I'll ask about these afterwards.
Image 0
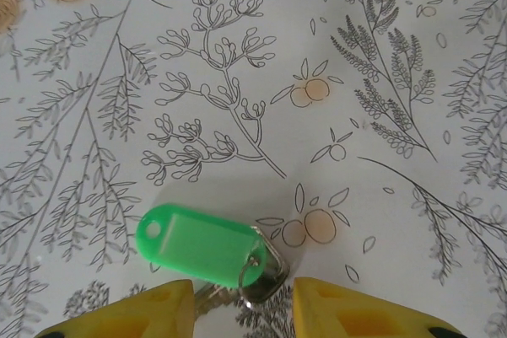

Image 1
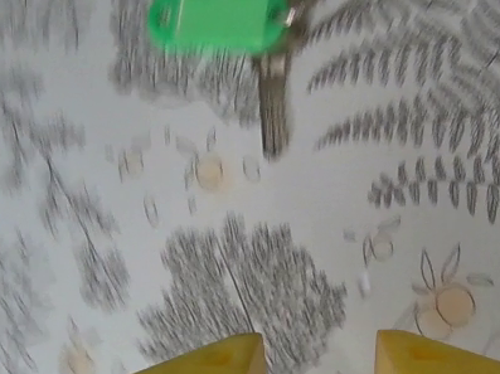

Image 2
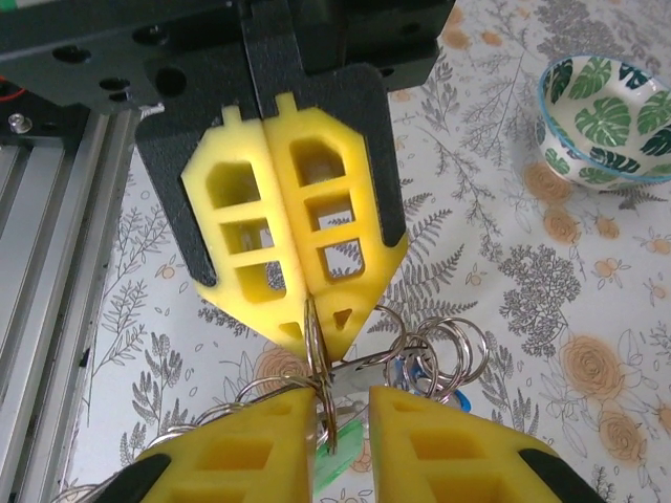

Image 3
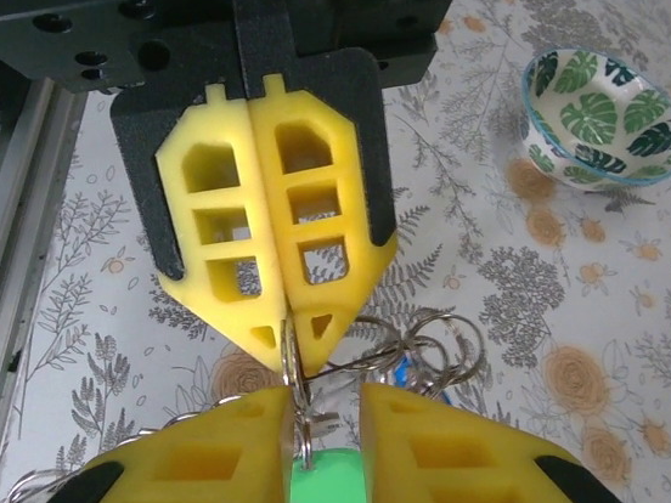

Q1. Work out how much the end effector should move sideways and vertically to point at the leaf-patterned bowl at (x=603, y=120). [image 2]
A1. right: 225 millimetres and up: 27 millimetres

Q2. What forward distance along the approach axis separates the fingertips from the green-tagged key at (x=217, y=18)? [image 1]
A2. 90 millimetres

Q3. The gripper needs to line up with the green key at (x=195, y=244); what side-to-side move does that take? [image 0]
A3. left: 16 millimetres

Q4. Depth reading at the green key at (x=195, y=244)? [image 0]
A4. 114 millimetres

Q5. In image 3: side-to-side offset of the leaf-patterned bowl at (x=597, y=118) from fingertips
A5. right: 221 millimetres

